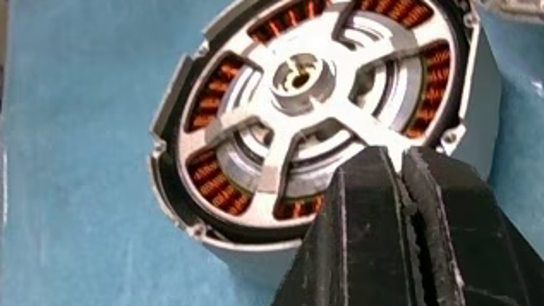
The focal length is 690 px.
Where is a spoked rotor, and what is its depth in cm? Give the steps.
Pixel: (318, 98)
Opposite edges: (157, 187), (462, 6)
Size in pixels = √((462 − 157)² + (187 − 6)²) = 355 px
Real size ≈ 8.9 cm
Distance from the camera = focal length × real size ÷ size in pixels = 690 × 8.9 ÷ 355 = 17.3 cm
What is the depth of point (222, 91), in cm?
18.9
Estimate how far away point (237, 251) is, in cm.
15.1
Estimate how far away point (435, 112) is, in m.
0.152
